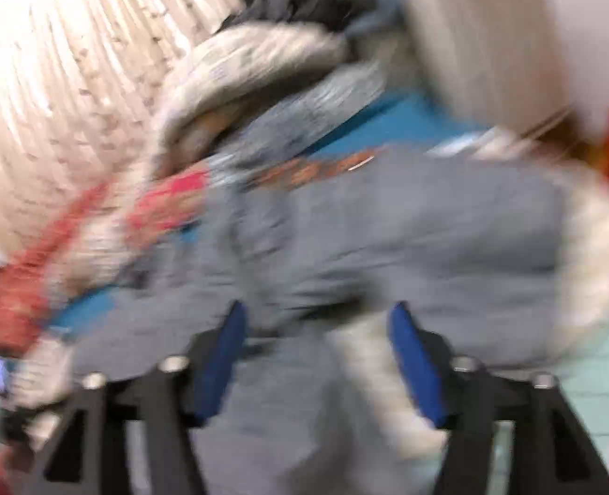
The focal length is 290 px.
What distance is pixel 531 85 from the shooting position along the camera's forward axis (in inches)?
15.84

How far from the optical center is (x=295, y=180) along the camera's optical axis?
413mm

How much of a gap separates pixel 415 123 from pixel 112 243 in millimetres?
738

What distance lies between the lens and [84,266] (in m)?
0.607

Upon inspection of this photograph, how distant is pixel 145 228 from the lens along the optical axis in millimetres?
597

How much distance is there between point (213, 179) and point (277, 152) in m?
0.154

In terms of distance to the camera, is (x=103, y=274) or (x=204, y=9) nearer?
(x=103, y=274)

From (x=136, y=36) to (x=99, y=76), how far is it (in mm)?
228

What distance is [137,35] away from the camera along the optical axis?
0.795m

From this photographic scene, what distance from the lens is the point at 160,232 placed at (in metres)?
0.596

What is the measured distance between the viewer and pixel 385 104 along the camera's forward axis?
0.582 m

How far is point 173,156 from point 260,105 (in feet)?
0.806

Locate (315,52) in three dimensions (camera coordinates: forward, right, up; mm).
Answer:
(533, 20, 431)

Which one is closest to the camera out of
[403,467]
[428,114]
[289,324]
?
[403,467]

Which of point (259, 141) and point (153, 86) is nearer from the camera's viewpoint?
point (259, 141)

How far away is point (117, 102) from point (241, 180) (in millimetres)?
863

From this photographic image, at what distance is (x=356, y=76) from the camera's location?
569mm

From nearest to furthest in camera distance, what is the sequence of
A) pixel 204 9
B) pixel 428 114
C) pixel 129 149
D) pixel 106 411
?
pixel 106 411, pixel 428 114, pixel 204 9, pixel 129 149

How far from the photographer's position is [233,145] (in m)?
0.617

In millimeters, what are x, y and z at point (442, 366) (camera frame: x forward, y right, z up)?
(69, 38, -34)

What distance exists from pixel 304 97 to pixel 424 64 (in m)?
0.308

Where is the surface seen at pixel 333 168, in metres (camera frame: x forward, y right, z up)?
(0.397, 0.041, 0.112)

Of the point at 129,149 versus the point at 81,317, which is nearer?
the point at 81,317
